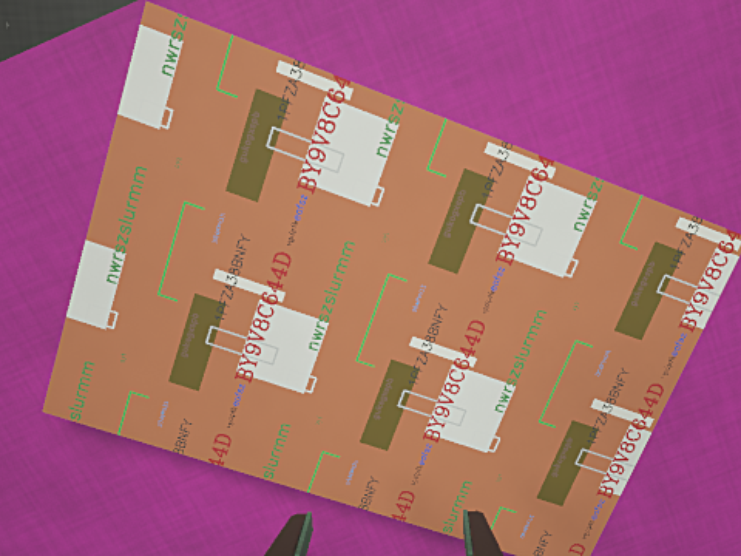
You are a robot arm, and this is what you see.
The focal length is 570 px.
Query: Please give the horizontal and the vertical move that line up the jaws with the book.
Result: left: 0.8 centimeters; up: 3.9 centimeters
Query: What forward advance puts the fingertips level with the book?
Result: ~7.1 centimeters
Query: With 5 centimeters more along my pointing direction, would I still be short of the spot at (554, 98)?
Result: yes
